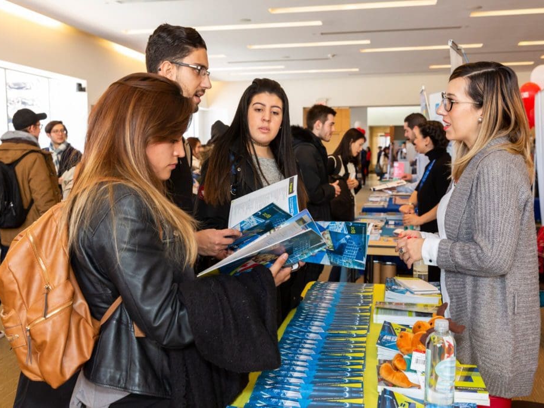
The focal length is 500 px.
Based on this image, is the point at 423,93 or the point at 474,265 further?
the point at 423,93

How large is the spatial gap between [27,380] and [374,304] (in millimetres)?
1216

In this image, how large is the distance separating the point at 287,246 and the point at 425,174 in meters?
2.80

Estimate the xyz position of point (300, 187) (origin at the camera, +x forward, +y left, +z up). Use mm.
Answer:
(2200, -122, 70)

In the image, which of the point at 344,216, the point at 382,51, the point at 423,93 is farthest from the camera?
the point at 382,51

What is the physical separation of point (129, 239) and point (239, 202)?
0.65 m

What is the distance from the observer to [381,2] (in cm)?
742

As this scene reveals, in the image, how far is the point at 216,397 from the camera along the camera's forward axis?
1156 millimetres

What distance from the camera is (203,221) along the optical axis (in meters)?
2.08

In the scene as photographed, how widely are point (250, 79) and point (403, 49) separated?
18.1 ft

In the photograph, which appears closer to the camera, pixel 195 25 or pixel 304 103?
pixel 195 25

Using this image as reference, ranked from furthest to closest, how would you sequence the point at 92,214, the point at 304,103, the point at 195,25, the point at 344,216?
the point at 304,103, the point at 195,25, the point at 344,216, the point at 92,214

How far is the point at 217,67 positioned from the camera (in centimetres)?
1257

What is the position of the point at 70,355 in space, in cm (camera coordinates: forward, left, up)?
(103, 41, -31)

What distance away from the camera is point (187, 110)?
1167 mm

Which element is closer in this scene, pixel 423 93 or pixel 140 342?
pixel 140 342

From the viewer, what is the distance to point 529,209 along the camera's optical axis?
4.93 feet

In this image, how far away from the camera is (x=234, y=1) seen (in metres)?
7.02

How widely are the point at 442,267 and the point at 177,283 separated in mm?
904

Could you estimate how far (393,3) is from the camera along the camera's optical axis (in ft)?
24.4

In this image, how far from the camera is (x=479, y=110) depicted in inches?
63.5

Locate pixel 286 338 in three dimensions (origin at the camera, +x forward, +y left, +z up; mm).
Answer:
(1573, -45, -419)

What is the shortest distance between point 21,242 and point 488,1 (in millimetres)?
7665
